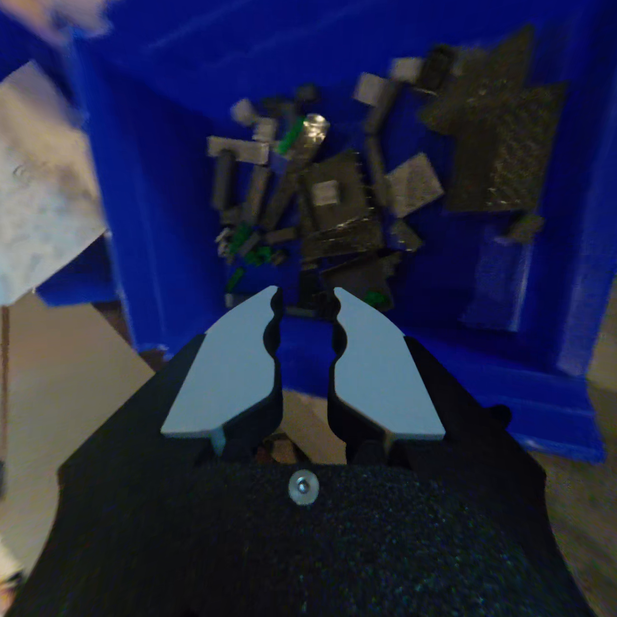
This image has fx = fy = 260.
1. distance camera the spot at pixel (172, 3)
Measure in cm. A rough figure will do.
Estimated at 14 centimeters.
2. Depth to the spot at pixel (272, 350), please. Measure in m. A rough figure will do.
I'd estimate 0.10 meters.
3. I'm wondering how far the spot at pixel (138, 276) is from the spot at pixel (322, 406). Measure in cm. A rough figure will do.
Just about 21 centimeters.
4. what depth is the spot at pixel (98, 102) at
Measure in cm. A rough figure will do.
The camera is 17 centimeters from the spot at pixel (98, 102).
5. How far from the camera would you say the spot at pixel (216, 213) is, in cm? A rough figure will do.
Looks like 26 centimeters.
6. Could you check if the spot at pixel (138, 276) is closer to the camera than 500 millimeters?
yes
